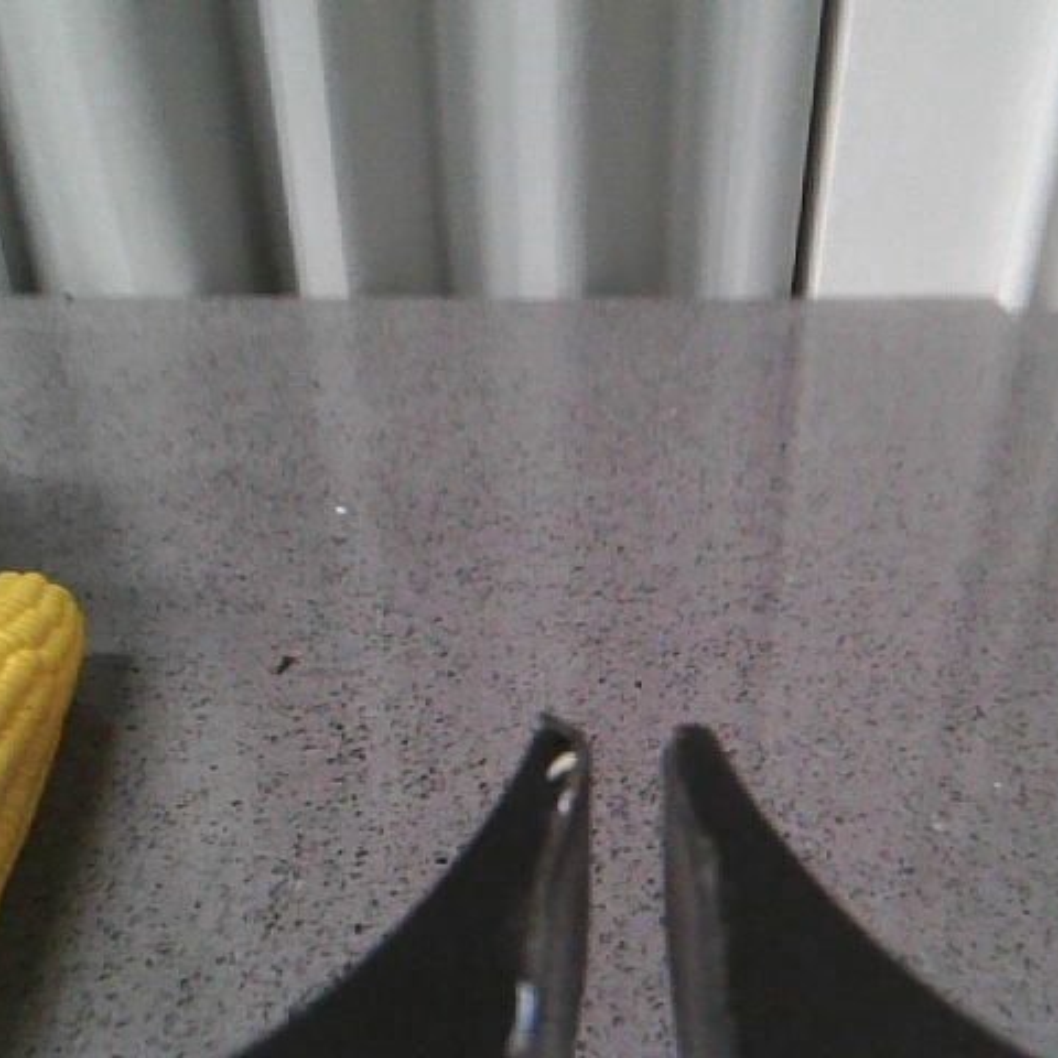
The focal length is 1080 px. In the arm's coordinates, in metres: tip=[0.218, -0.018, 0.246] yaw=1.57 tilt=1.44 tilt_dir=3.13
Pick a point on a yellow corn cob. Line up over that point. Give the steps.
Yellow corn cob: pixel (3, 640)
Spot straight below the gripper: below the image
Gap right in the image ~ -0.156 m
Gap up in the image ~ 0.144 m
Image right, in the arm's axes = (cos(yaw), sin(yaw)) = (cos(1.57), sin(1.57)) = (0.001, 1.000)
Image up, in the arm's axes = (-sin(yaw), cos(yaw)) = (-1.000, 0.001)
Move = gap right * image right + gap up * image up = -0.156 * (0.001, 1.000) + 0.144 * (-1.000, 0.001) = (-0.144, -0.156) m
Goal = tip + move = (0.218, -0.018) + (-0.144, -0.156) = (0.074, -0.174) m
Distance to move = sqrt((-0.144)**2 + (-0.156)**2) = 0.212 m
Lined up before moving (within 0.02 m)? 0.212 >= 0.02, so no
